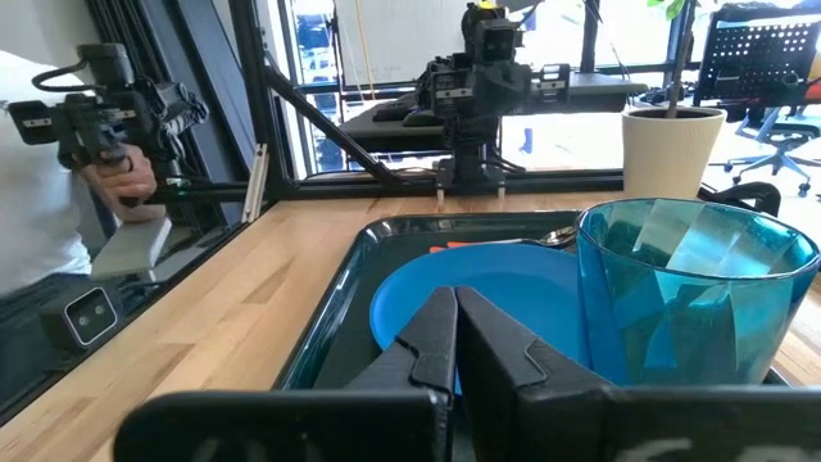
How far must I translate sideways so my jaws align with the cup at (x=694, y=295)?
I'd say 88mm to the right.
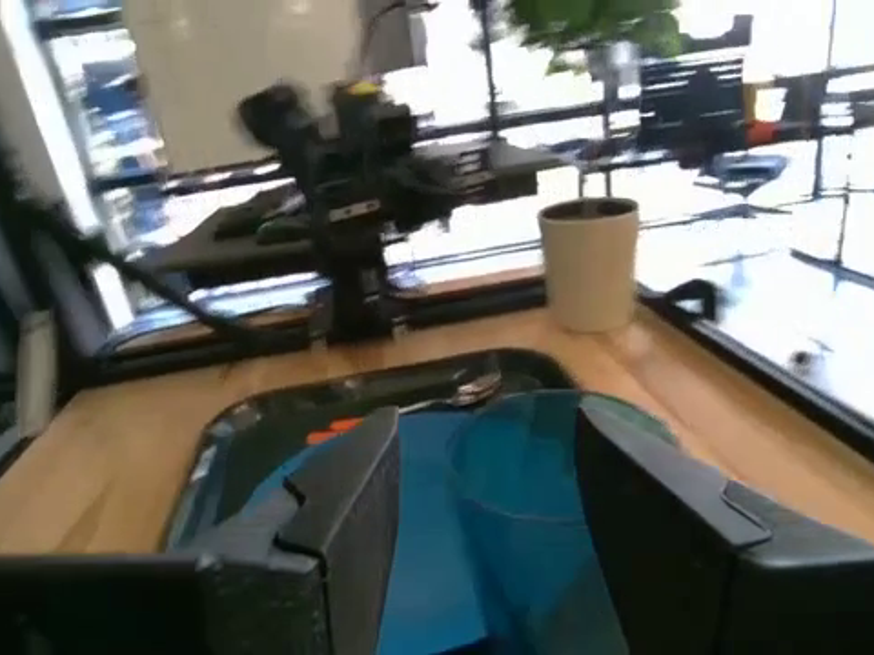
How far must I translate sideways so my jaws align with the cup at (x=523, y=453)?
I'd say 26mm to the right.
